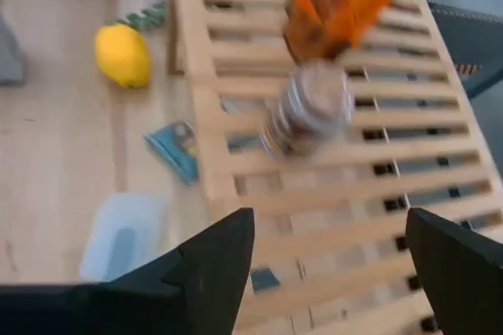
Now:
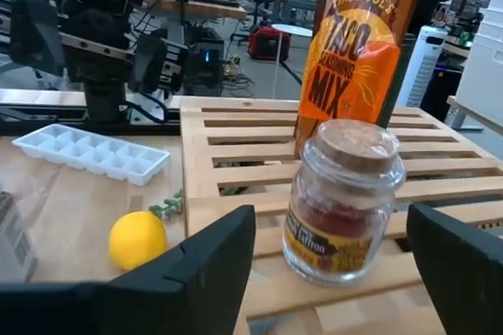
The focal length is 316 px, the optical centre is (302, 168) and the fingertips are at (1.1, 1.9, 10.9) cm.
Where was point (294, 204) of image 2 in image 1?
[274, 114]
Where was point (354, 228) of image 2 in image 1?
[312, 139]
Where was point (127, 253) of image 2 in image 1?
[115, 70]
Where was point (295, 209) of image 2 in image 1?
[275, 116]
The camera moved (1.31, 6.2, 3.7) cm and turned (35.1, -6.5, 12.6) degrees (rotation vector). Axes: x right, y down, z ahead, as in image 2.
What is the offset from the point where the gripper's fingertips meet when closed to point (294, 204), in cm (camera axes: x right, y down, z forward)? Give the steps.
In image 1: (274, 114)
Lens distortion: small
Corrected for the turn = (274, 114) rotated by (-35.1, 6.5, -12.6) degrees = (321, 321)
Disparity in y = 321 - 204 = 117 px
Pixels from centre = 321 - 168 = 153 px
Depth = (focal length * move down - pixels from centre * move ahead) / disparity = (316 * 6.2 - 153 * 3.7) / 117 = (1959.2 - 566.1) / 117 = 1393.1 / 117 = 11.9 cm
Right of the camera = (x - centre x) * depth / focal length = (294 - 302) * 11.9 / 316 = -0.3 cm
Down from the camera = (y - centre y) * depth / focal length = (204 - 168) * 11.9 / 316 = 1.4 cm
From the fingertips = (right, down, depth) - fingertips = (-0.3, 1.4, 11.9) - (1.1, 1.9, 10.9) = (-1.4, -0.5, 1.0) cm
Between the fingers? maybe
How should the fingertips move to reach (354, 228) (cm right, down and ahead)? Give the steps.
In image 1: (312, 139)
Lens distortion: small
Corrected for the turn = (312, 139) rotated by (-35.1, 6.5, -12.6) degrees = (370, 342)
Disparity in y = 342 - 228 = 114 px
Pixels from centre = 342 - 168 = 174 px
Depth = (focal length * move down - pixels from centre * move ahead) / disparity = (316 * 6.2 - 174 * 3.7) / 114 = (1959.2 - 643.8) / 114 = 1315.4 / 114 = 11.5 cm
Right of the camera = (x - centre x) * depth / focal length = (354 - 302) * 11.5 / 316 = 1.9 cm
Down from the camera = (y - centre y) * depth / focal length = (228 - 168) * 11.5 / 316 = 2.2 cm
From the fingertips = (right, down, depth) - fingertips = (1.9, 2.2, 11.5) - (1.1, 1.9, 10.9) = (0.8, 0.3, 0.6) cm
Between the fingers? maybe
